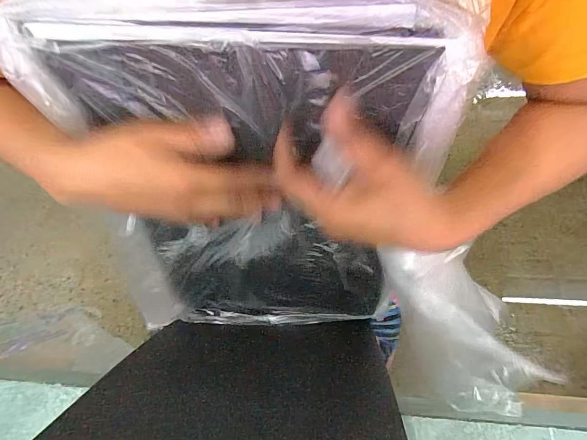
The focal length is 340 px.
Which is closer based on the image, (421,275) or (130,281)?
(421,275)

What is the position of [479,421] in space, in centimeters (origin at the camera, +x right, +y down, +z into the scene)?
(16.2, 17.7, 29.1)

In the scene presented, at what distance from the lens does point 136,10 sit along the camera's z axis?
20.4cm

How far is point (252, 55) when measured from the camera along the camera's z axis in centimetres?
20.7

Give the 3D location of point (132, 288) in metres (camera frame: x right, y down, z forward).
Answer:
(-0.565, 0.246, 1.205)

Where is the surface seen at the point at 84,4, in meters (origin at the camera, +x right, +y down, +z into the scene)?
(-0.121, -0.124, 0.207)

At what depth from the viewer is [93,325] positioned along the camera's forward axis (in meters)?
0.791

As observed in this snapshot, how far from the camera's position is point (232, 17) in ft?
0.643

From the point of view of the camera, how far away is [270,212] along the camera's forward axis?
1.036 feet

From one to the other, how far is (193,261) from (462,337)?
266mm

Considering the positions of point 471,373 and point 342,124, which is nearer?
point 342,124

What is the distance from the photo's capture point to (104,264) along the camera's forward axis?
123.1 cm

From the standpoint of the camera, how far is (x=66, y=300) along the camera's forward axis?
1.188m

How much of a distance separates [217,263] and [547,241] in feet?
5.194

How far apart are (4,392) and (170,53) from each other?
34.1 cm

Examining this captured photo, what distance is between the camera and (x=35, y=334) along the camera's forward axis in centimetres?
74.1

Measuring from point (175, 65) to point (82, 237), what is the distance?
1236 millimetres

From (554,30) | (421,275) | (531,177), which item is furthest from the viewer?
(421,275)

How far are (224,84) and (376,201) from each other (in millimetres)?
124

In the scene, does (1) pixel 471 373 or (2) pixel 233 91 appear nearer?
(2) pixel 233 91

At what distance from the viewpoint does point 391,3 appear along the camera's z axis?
0.175 metres

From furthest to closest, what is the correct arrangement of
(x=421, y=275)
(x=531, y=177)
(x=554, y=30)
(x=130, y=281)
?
1. (x=130, y=281)
2. (x=421, y=275)
3. (x=531, y=177)
4. (x=554, y=30)

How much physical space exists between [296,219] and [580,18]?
0.230 m
